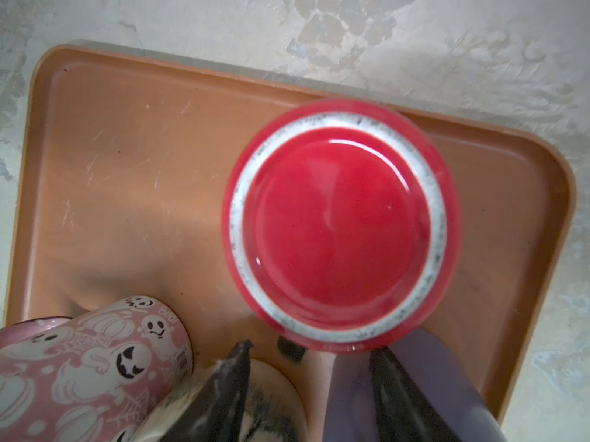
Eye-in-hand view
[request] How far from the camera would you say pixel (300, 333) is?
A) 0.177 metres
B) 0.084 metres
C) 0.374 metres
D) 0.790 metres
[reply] B)
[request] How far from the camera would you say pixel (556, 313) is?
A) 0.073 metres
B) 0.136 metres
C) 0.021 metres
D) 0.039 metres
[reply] B)
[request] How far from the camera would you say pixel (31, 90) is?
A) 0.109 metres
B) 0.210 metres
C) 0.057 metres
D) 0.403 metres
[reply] B)
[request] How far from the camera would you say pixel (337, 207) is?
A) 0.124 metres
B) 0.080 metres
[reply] B)
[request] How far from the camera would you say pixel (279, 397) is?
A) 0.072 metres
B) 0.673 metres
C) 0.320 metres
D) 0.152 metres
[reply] D)
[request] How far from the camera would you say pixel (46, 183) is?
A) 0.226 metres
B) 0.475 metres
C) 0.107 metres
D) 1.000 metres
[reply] A)
